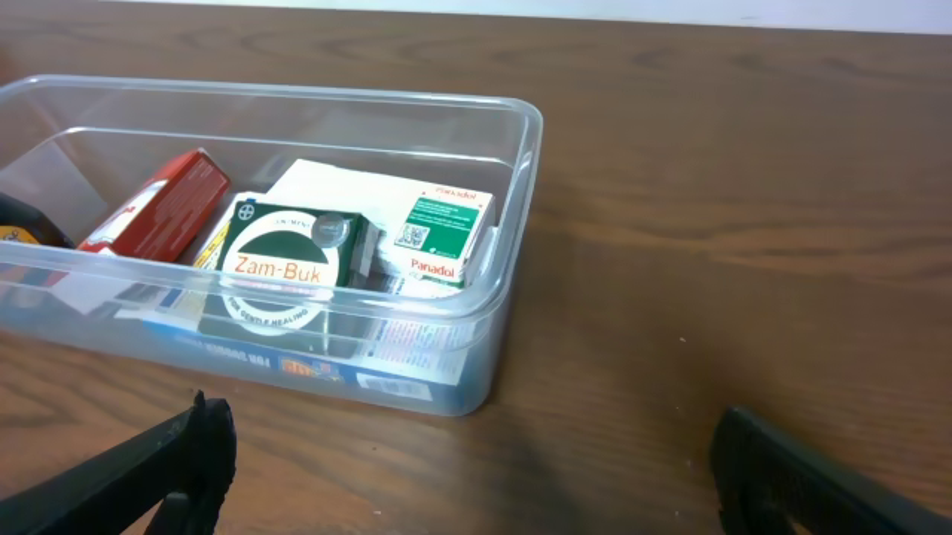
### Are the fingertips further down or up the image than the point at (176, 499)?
up

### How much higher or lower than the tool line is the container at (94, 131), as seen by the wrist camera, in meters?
up 0.023

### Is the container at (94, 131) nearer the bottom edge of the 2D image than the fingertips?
no

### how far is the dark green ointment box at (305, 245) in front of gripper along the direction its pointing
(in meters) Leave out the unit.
0.123

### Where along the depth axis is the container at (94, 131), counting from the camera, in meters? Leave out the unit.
0.303

